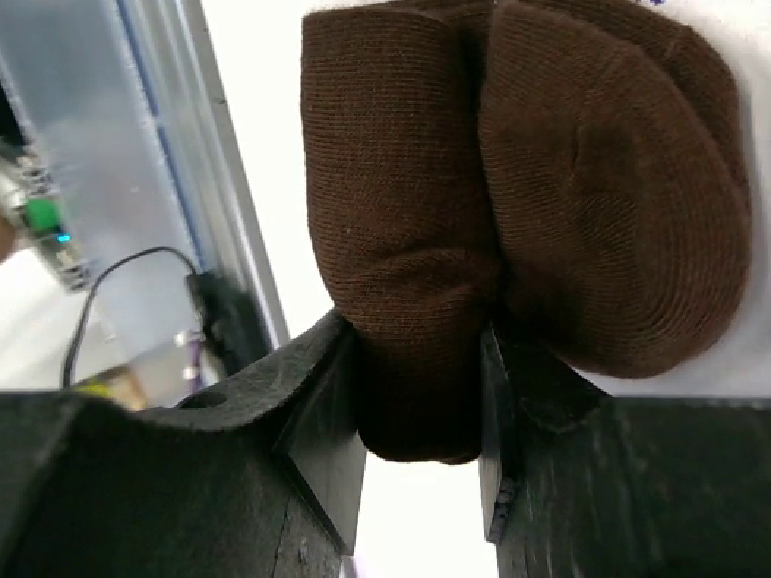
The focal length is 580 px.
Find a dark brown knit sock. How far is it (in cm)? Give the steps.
Pixel: (621, 215)
Edges: (589, 25), (646, 374)
Size in pixels = √((646 - 589)² + (374 - 25)²) = 354 px
True size ≈ 6.0 cm
Distance from the camera = focal length × true size / size in pixels = 580 × 6.0 / 354 = 9.8 cm
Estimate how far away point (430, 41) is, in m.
0.107
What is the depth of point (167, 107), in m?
0.272
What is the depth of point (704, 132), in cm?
8.3
